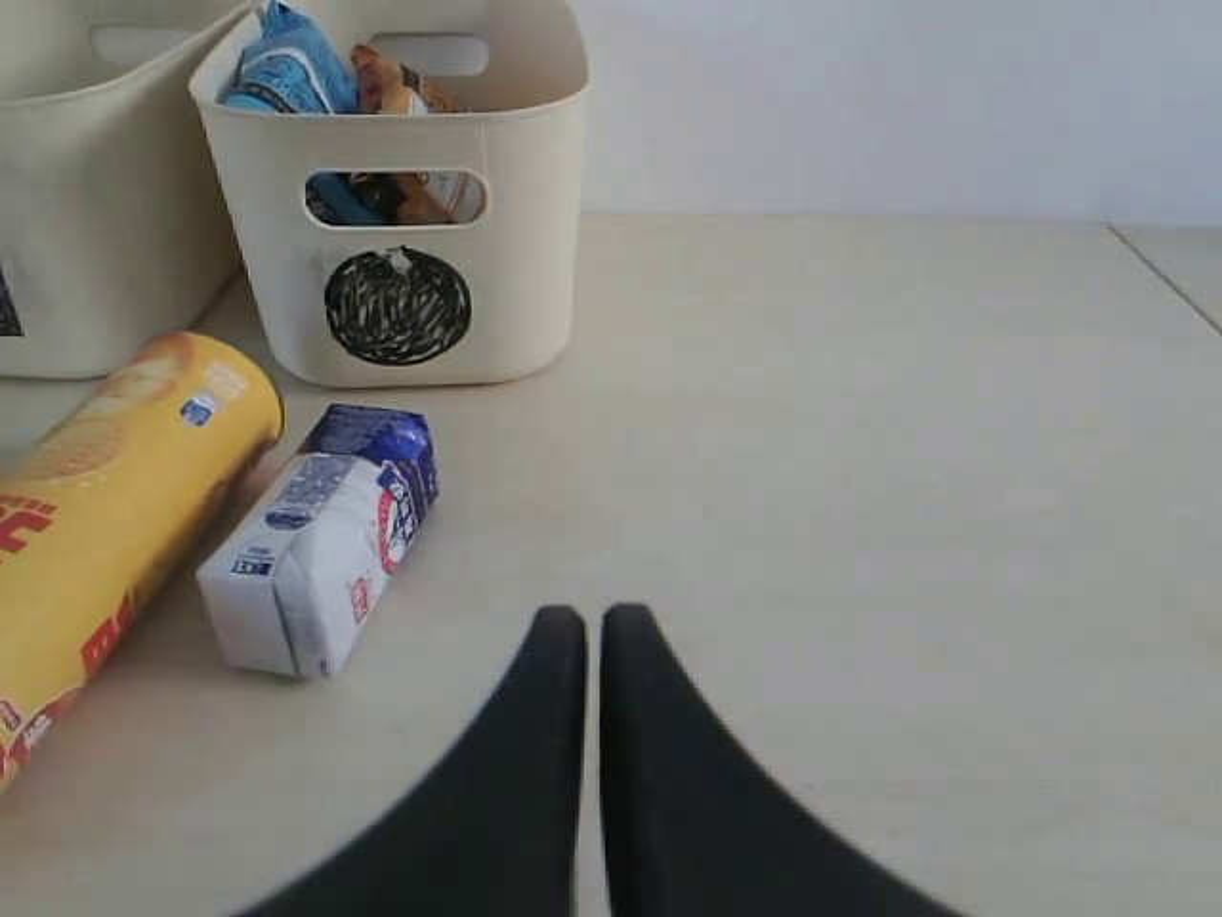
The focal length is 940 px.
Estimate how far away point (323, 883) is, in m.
0.062
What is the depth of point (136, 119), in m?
0.434
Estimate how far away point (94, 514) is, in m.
0.315
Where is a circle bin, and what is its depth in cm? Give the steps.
Position in the image: (503, 266)
Edges: (226, 193), (579, 193)
Size in pixels = 579 − 226 = 353 px
Physical size ≈ 15.8 cm
Distance = focal length × physical size ÷ size in pixels = 940 × 15.8 ÷ 353 = 42.1 cm
